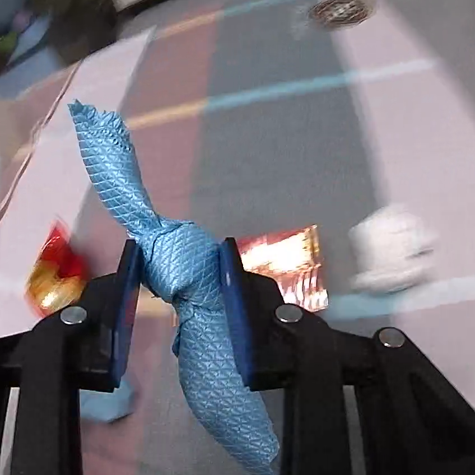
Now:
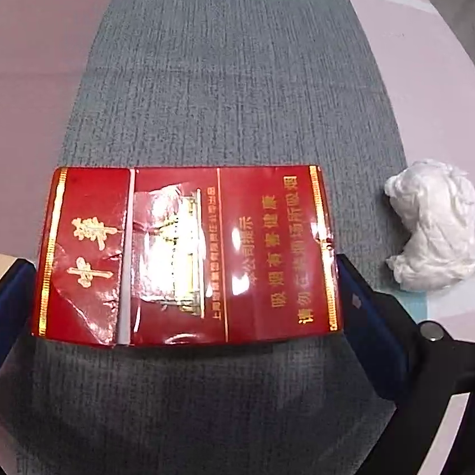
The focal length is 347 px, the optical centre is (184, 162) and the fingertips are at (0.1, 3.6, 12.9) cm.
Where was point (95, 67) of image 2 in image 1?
[196, 190]
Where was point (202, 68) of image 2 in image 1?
[255, 177]
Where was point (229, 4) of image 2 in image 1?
[271, 127]
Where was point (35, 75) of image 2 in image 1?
[163, 199]
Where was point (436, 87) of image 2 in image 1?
[422, 142]
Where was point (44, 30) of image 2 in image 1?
[163, 168]
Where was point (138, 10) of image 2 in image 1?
[215, 146]
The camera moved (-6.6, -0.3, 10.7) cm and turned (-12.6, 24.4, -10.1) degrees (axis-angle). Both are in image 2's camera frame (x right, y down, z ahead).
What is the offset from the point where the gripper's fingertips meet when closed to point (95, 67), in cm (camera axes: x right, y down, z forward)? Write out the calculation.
In image 1: (196, 190)
Lens distortion: too large to triangulate
Depth by eye ≈ 15.7 cm
Right of the camera ≈ -4.2 cm
Down from the camera ≈ -4.5 cm
From the fingertips = (right, down, depth) - fingertips = (-4.2, -4.5, 15.7) - (0.1, 3.6, 12.9) = (-4.3, -8.1, 2.8) cm
Would closing now pinch that exact spot? no
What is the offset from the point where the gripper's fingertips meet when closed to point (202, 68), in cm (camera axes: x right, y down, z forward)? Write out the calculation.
In image 1: (255, 177)
Lens distortion: small
With the camera's turn undone = (255, 177) rotated by (12.6, -24.4, 10.1) degrees = (108, 98)
Shift in x = 108 - 202 = -94 px
Pixels from centre = 108 - 184 = -76 px
Depth = (focal length × move right - pixels from centre × move ahead) / shift = (347 × (-6.6) - (-76) × 10.7) / (-94) = (-2290.2 - (-813.2)) / (-94) = -1477 / (-94) = 15.7 cm
Right of the camera = (x - centre x) × depth / focal length = (202 - 184) × 15.7 / 347 = 0.8 cm
Down from the camera = (y - centre y) × depth / focal length = (68 - 162) × 15.7 / 347 = -4.3 cm
From the fingertips = (right, down, depth) - fingertips = (0.8, -4.3, 15.7) - (0.1, 3.6, 12.9) = (0.7, -7.9, 2.8) cm
Would closing now pinch that exact spot? no
